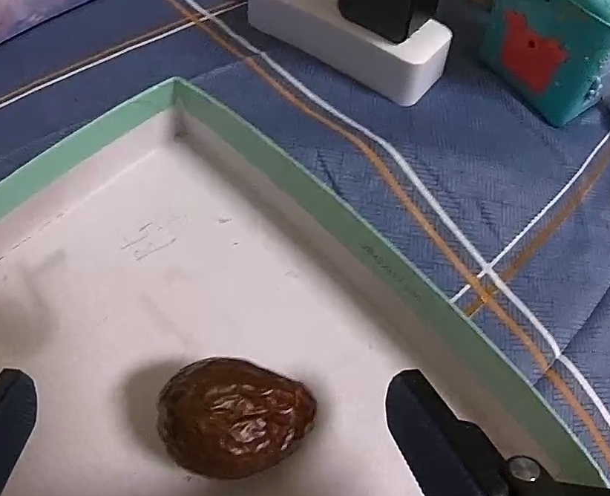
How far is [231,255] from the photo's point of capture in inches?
6.56

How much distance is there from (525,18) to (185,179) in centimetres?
20.0

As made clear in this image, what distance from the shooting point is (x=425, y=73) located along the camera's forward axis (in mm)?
220

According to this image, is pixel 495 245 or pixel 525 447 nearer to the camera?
pixel 525 447

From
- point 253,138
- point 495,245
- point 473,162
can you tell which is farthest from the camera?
point 473,162

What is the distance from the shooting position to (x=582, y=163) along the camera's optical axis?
8.53 inches

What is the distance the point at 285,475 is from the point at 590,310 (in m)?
0.145

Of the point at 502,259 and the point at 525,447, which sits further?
the point at 502,259

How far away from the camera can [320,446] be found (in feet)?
0.445

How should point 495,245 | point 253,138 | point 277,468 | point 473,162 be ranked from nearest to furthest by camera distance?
point 277,468
point 253,138
point 495,245
point 473,162

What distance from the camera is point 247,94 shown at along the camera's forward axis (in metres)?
0.221

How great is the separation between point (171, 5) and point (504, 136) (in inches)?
8.87

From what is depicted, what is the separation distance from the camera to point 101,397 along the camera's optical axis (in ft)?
0.445

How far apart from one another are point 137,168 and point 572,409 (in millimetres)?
206

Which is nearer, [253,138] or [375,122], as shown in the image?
[253,138]

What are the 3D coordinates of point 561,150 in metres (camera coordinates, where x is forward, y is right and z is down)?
(0.220, 0.145, -0.052)

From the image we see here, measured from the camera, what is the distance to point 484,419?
0.467 feet

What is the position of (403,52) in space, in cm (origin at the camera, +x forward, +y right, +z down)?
(21.0, 5.3, -9.6)

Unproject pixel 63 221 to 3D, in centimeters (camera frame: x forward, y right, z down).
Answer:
(16.7, -9.8, -1.1)

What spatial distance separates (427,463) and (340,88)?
19.0cm

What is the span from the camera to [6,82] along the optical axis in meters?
0.221

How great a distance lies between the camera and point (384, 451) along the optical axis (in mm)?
137
